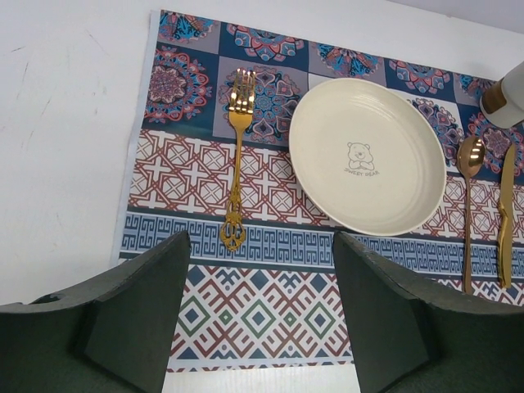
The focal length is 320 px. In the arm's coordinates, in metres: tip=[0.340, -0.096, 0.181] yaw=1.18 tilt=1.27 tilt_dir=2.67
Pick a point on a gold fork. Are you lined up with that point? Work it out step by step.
Gold fork: pixel (238, 163)
Spot straight below the gripper: (220, 283)
Gap right in the picture ≈ 0.013 m
Gap up in the picture ≈ 0.125 m
Picture right, in the arm's axes = (cos(yaw), sin(yaw)) = (cos(1.18), sin(1.18)) = (0.381, 0.925)
Picture up, in the arm's axes = (-sin(yaw), cos(yaw)) = (-0.925, 0.381)
Move = gap right × picture right + gap up × picture up = 0.013 × (0.381, 0.925) + 0.125 × (-0.925, 0.381) = (-0.111, 0.060) m
Goal = tip + move = (0.340, -0.096) + (-0.111, 0.060) = (0.229, -0.036) m
Length of the move = √((-0.111)² + 0.060²) = 0.126 m
Lined up (within 0.02 m)? 0.126 ≥ 0.02, so no
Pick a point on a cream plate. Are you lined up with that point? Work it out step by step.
Cream plate: pixel (368, 155)
Spot straight below the gripper: (220, 283)
Gap right in the picture ≈ 0.171 m
Gap up in the picture ≈ 0.155 m
Picture right, in the arm's axes = (cos(yaw), sin(yaw)) = (cos(1.18), sin(1.18)) = (0.381, 0.925)
Picture up, in the arm's axes = (-sin(yaw), cos(yaw)) = (-0.925, 0.381)
Move = gap right × picture right + gap up × picture up = 0.171 × (0.381, 0.925) + 0.155 × (-0.925, 0.381) = (-0.078, 0.217) m
Goal = tip + move = (0.340, -0.096) + (-0.078, 0.217) = (0.262, 0.121) m
Length of the move = √((-0.078)² + 0.217²) = 0.231 m
Lined up (within 0.02 m)? 0.231 ≥ 0.02, so no
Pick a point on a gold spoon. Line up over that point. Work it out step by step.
Gold spoon: pixel (468, 214)
Spot straight below the gripper: (220, 283)
Gap right in the picture ≈ 0.307 m
Gap up in the picture ≈ 0.092 m
Picture right, in the arm's axes = (cos(yaw), sin(yaw)) = (cos(1.18), sin(1.18)) = (0.381, 0.925)
Picture up, in the arm's axes = (-sin(yaw), cos(yaw)) = (-0.925, 0.381)
Move = gap right × picture right + gap up × picture up = 0.307 × (0.381, 0.925) + 0.092 × (-0.925, 0.381) = (0.032, 0.319) m
Goal = tip + move = (0.340, -0.096) + (0.032, 0.319) = (0.372, 0.223) m
Length of the move = √(0.032² + 0.319²) = 0.321 m
Lined up already (within 0.02 m)? 0.321 ≥ 0.02, so no
